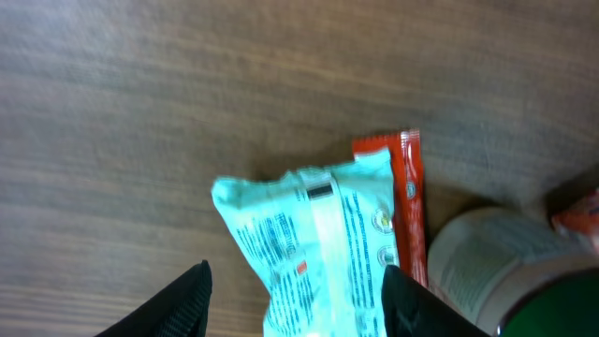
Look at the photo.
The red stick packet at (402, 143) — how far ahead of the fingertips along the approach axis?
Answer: ~6.7 centimeters.
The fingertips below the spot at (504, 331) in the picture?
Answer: No.
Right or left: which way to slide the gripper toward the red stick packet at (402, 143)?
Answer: Right.
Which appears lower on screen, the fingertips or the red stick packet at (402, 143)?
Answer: The fingertips.
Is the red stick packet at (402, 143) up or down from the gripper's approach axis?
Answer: Up.
